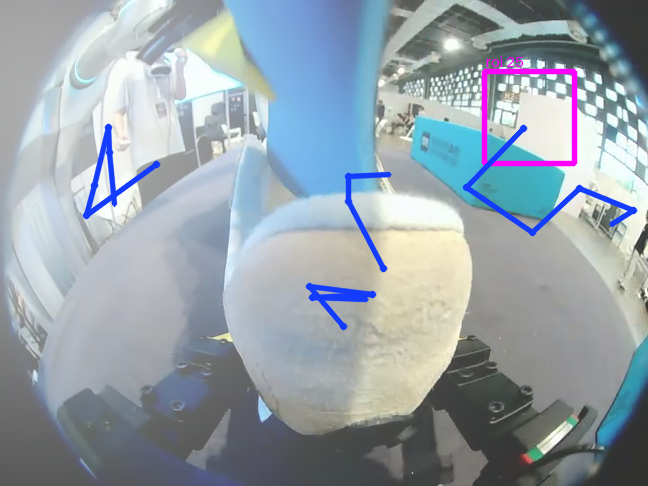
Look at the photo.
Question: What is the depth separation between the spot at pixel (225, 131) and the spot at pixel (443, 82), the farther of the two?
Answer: about 1.78 m

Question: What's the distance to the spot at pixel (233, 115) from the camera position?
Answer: about 3.48 m

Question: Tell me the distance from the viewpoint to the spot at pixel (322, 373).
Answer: about 0.05 m

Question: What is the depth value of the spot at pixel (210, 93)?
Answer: about 1.28 m

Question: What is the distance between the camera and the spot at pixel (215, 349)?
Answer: about 0.07 m

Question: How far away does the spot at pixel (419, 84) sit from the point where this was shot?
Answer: about 5.06 m

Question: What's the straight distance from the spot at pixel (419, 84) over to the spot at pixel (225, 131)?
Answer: about 6.09 m

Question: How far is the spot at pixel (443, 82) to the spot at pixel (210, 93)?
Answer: about 6.96 m

